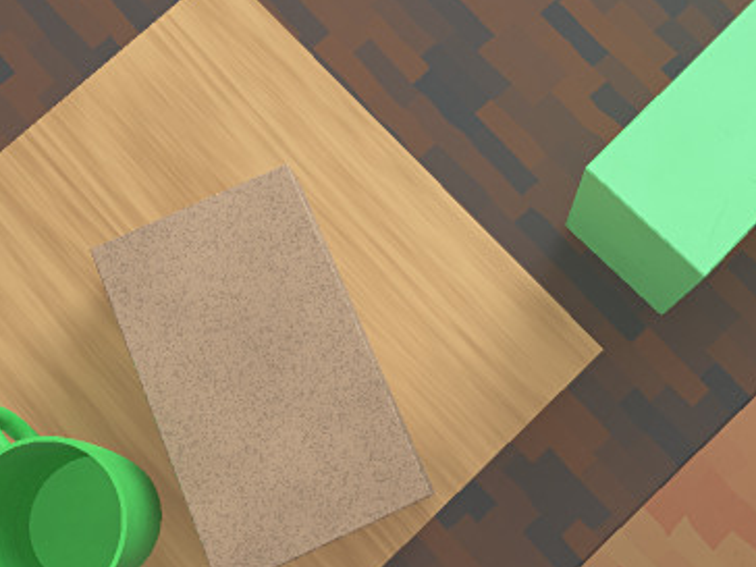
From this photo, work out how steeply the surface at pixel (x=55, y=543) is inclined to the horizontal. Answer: 0 deg.
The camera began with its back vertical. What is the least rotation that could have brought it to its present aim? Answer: 78 deg.
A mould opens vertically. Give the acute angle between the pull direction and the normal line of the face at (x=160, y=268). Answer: 0 deg.
